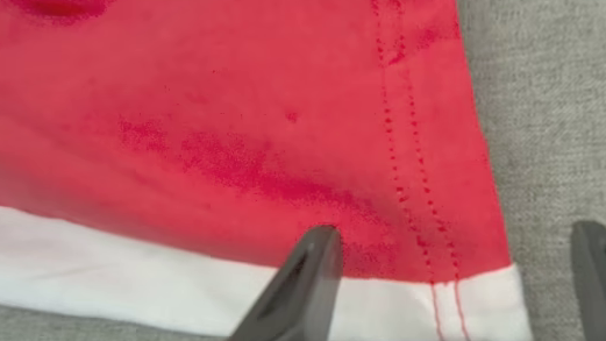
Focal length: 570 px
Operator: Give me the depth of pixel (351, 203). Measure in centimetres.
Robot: Roughly 12.3cm
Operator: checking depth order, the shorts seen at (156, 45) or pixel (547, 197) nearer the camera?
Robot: Pixel (547, 197)
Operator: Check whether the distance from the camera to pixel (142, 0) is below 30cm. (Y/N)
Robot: Y
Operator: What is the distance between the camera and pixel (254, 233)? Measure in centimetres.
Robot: Roughly 13.3cm
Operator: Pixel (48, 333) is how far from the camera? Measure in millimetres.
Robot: Roughly 172mm
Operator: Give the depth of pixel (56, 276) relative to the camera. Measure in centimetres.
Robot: Roughly 16.3cm
